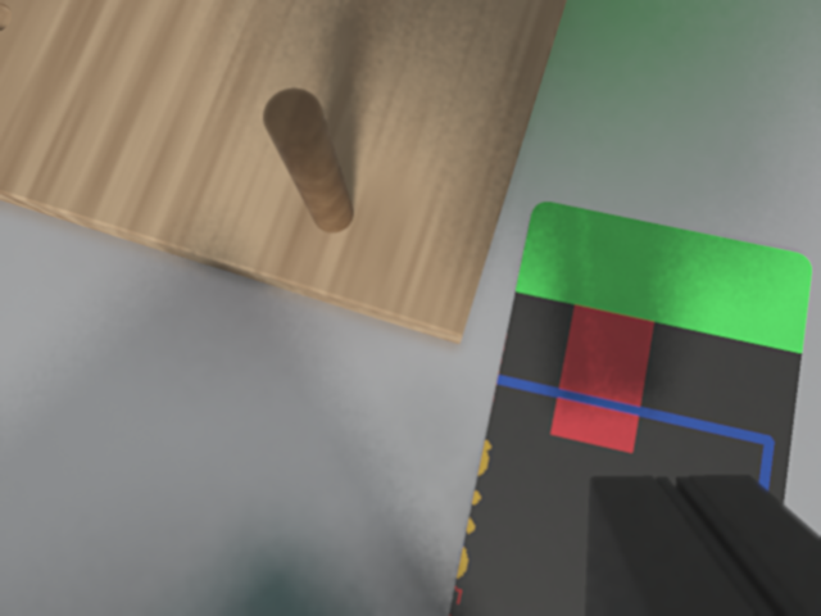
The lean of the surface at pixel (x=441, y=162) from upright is 90°.
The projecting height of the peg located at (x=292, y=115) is 3.8 cm.
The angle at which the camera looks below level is 79°.
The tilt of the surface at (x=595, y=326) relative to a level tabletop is 0°.
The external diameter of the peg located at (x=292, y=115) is 0.8 cm.
